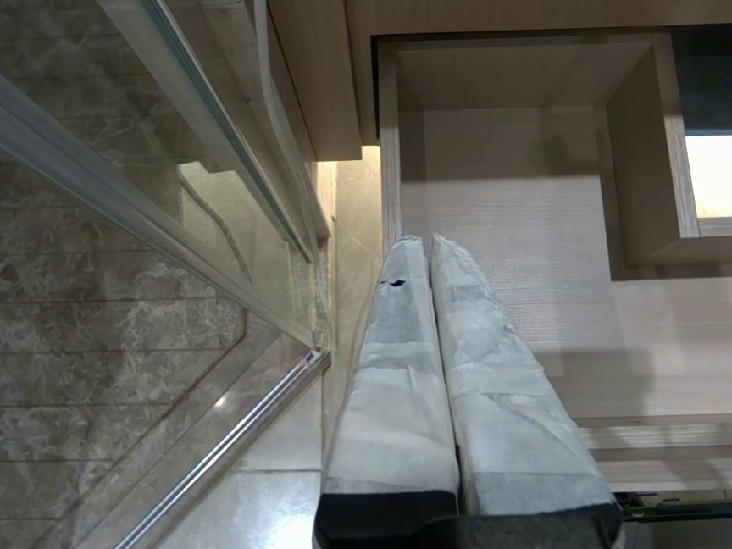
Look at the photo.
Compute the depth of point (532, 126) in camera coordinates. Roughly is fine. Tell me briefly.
Somewhere near 621 mm.
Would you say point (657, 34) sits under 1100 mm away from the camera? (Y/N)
Y.
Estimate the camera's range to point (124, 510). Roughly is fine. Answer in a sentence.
I'd say 760 mm.
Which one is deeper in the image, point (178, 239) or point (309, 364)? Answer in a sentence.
That would be point (309, 364).
